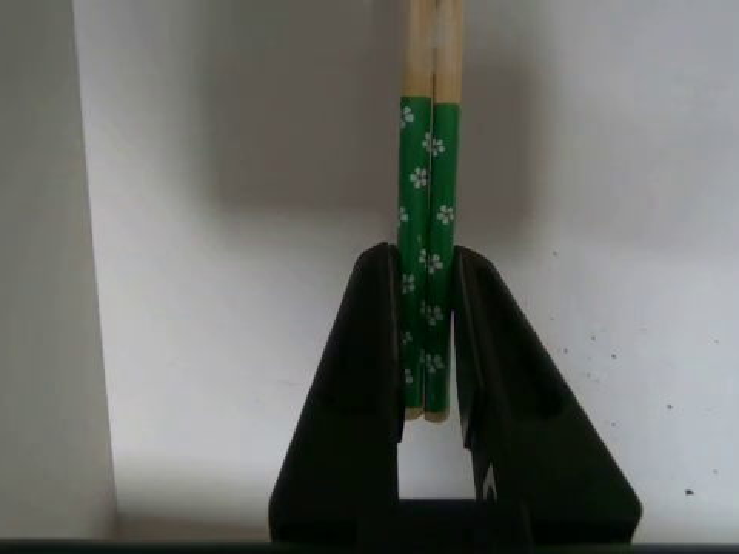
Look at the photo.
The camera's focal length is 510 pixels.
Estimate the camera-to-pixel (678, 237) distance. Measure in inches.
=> Roughly 6.2 inches.
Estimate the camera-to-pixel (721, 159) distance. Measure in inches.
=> Roughly 5.8 inches.
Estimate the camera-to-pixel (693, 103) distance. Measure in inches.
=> Roughly 5.7 inches.
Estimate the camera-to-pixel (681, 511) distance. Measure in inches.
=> Roughly 7.2 inches.
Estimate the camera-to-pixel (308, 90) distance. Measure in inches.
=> Roughly 6.0 inches.
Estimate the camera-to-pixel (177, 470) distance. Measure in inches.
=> Roughly 7.6 inches.
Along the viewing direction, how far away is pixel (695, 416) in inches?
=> Roughly 6.8 inches.
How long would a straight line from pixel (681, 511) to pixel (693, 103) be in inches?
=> Roughly 5.7 inches.
